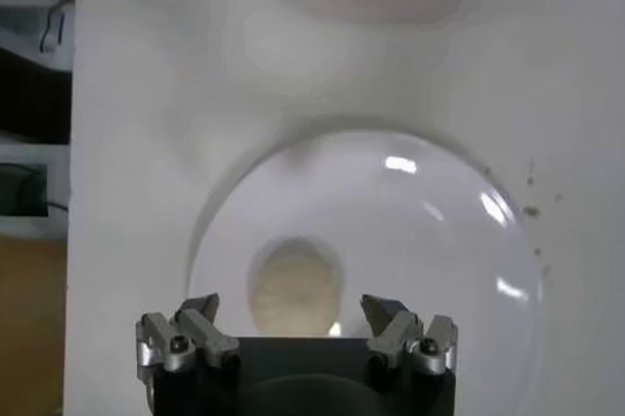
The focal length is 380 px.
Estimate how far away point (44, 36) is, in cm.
91.0
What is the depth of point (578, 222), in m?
0.364
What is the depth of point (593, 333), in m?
0.359
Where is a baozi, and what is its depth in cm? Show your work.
Pixel: (296, 284)
Edge pixels: (251, 294), (338, 294)
Apparent span = 338 - 251 = 87 px
True span ≈ 8.1 cm
Depth = focal length * true span / apparent span = 380 * 8.1 / 87 = 35.4 cm
